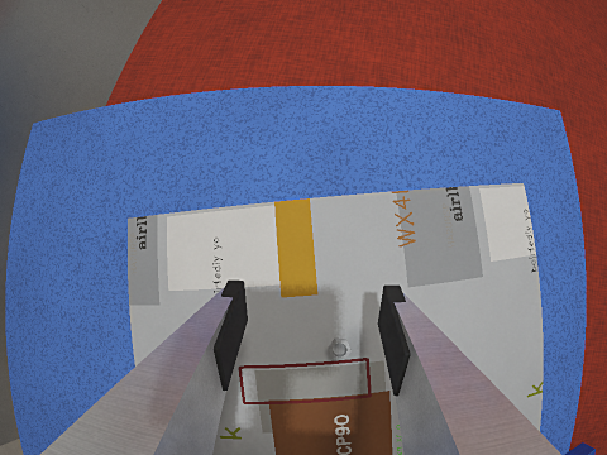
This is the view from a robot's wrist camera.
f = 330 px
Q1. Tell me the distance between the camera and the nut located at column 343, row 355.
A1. around 5.7 inches

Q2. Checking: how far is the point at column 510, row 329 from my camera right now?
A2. around 5.7 inches

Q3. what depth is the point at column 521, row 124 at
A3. around 7.6 inches

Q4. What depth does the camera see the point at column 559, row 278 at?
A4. around 6.8 inches

